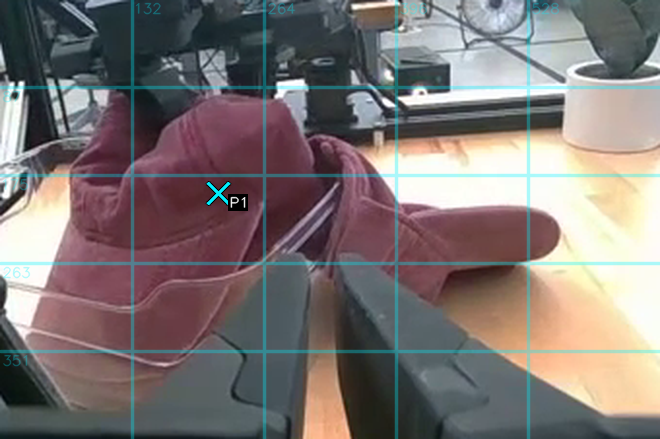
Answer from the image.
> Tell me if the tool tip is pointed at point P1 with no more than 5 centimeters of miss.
no
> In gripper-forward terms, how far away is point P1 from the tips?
approximately 22.7 centimeters
